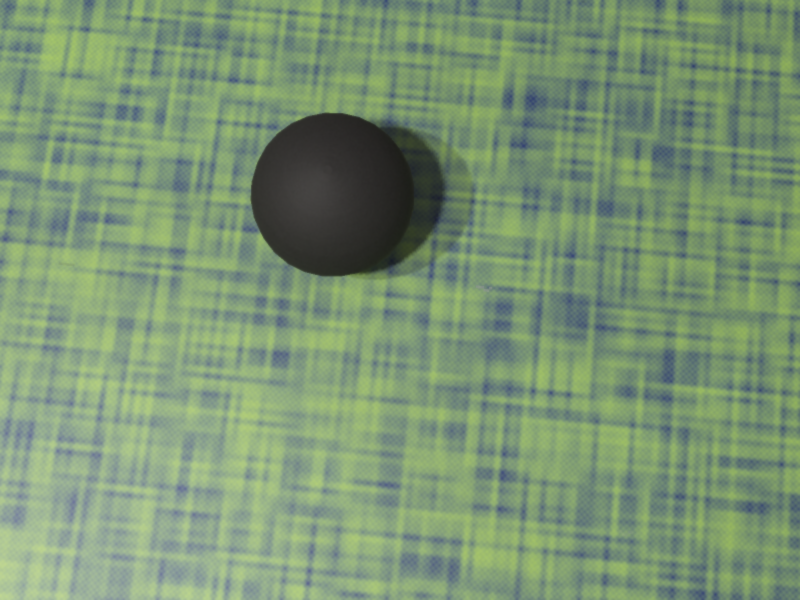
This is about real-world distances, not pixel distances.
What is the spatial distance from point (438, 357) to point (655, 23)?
10.4 centimetres

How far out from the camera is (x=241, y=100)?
274 mm

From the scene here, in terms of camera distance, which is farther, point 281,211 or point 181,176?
point 181,176

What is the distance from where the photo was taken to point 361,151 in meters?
0.233

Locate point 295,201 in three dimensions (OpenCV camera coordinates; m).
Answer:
(-0.023, -0.021, 0.232)

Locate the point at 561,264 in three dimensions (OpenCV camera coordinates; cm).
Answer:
(4.0, -0.9, 26.5)

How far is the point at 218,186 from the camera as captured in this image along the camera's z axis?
0.883ft

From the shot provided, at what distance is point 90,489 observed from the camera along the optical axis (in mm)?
255

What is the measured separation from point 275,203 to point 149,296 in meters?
0.050

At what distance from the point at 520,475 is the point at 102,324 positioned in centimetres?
10.8

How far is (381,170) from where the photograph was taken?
0.234m

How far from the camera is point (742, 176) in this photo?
269 millimetres

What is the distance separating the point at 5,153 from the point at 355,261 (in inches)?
3.91

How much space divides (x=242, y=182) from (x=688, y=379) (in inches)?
4.73

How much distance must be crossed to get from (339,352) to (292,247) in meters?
0.035

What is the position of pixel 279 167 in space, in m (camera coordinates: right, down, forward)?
(-0.026, -0.029, 0.234)

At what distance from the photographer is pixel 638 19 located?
0.278m

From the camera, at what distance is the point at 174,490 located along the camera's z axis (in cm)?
25.5

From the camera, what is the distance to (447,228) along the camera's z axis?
0.876 feet

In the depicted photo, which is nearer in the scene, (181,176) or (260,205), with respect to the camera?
(260,205)
